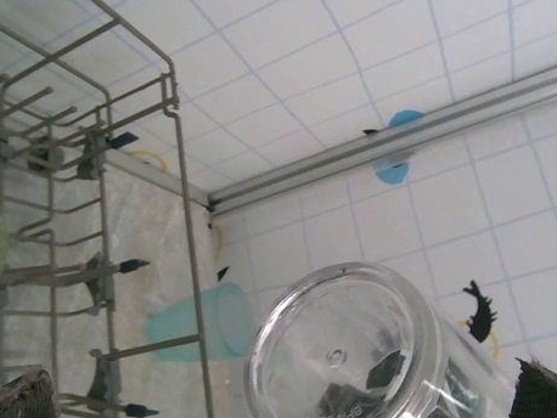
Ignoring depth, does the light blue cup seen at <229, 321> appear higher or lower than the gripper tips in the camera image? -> higher
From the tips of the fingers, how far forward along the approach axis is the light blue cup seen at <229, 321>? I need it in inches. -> 12.3 inches
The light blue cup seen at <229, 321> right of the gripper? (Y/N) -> N
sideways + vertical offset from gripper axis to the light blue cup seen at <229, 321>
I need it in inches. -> left 2.0 inches, down 9.0 inches
